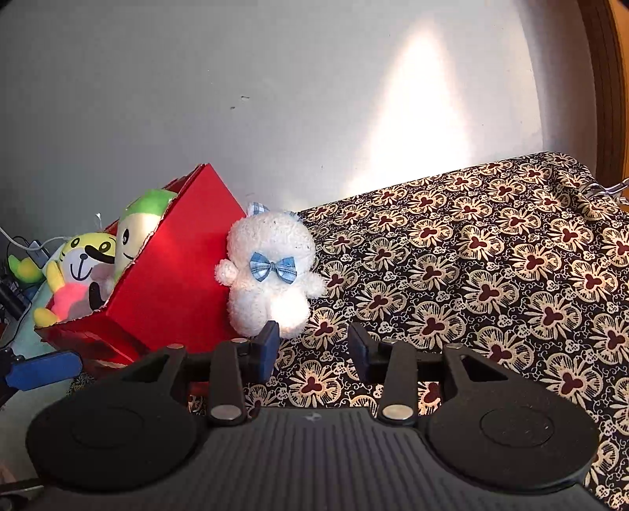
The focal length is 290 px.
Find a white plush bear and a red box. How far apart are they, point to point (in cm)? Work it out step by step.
White plush bear: pixel (271, 271), depth: about 25.4 cm
Red box: pixel (173, 271), depth: about 21.3 cm
Offset across the image: about 7.5 cm
Depth offset = 25.4 - 21.3 = 4.1 cm
Distance = sqrt(offset across the image^2 + depth offset^2) = sqrt(7.5^2 + 4.1^2) = 8.5 cm
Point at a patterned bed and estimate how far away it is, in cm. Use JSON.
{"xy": [491, 252], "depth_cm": 21.6}
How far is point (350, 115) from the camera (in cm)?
31.0
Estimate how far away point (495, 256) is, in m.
0.211
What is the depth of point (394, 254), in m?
0.266
